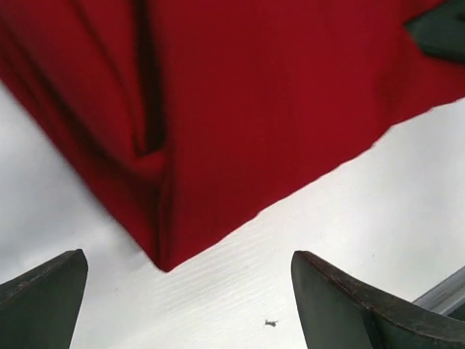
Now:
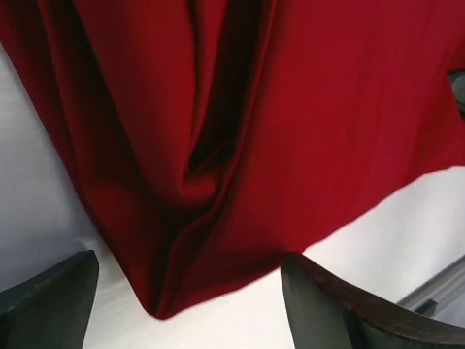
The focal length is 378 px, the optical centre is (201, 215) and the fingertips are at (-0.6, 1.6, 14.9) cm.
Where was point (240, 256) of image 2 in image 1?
[215, 209]
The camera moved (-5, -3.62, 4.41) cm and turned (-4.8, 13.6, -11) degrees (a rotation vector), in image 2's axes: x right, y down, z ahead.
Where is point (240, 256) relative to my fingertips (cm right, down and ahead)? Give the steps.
Same point in image 1: (215, 209)
Lens distortion: small
Without the rotation = (215, 209) rotated by (4.8, -13.6, 11) degrees = (129, 171)
Shift in x = 129 - 240 = -111 px
Pixels from centre = 129 - 201 = -72 px
Depth = (focal length * move right - pixels from centre * move ahead) / shift = (378 * (-5) - (-72) * 4.41) / (-111) = (-1890 - (-317.52)) / (-111) = -1572.48 / (-111) = 14.2 cm
Right of the camera = (x - centre x) * depth / focal length = (240 - 201) * 14.2 / 378 = 1.5 cm
Down from the camera = (y - centre y) * depth / focal length = (256 - 215) * 14.2 / 378 = 1.5 cm
Offset = (right, down, depth) - fingertips = (1.5, 1.5, 14.2) - (-0.6, 1.6, 14.9) = (2.1, -0.1, -0.7) cm
Between the fingers? maybe
